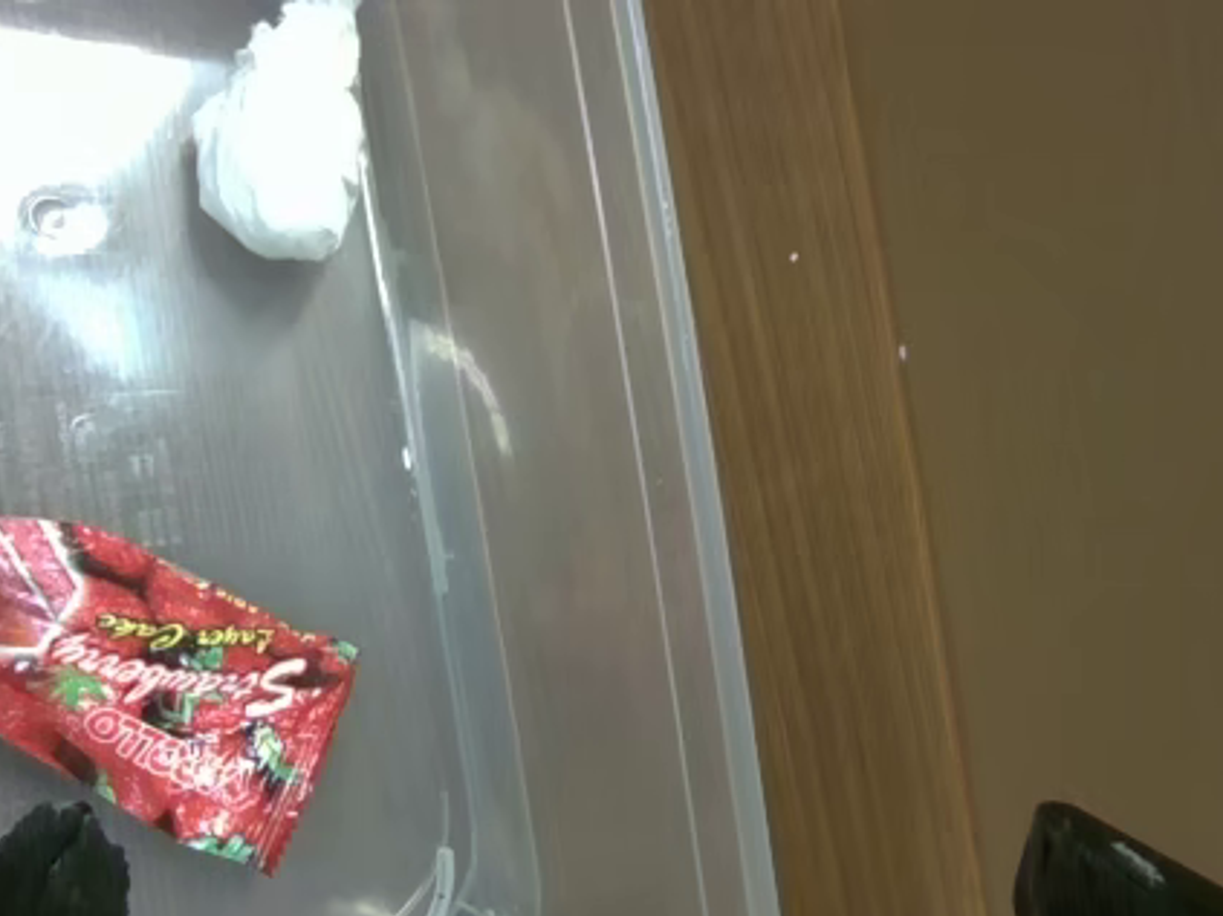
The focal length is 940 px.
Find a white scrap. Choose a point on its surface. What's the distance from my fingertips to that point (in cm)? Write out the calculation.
Where the fingertips would meet: at (562, 855), depth ≈ 9.5 cm
White scrap: at (276, 128), depth ≈ 22.6 cm
Ahead = object depth − fingertip depth = 22.6 − 9.5 = 13.1 cm
Right of the fingertips ≈ -7.0 cm
Down from the fingertips ≈ -12.9 cm
Distance = √(ahead² + right² + down²) = √(13.1² + (-7.0)² + (-12.9)²) = 19.7 cm
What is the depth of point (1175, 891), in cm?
7.2
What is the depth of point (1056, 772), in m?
0.380
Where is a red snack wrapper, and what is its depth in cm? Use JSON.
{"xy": [21, 616], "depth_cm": 19.2}
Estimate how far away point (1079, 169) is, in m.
0.333
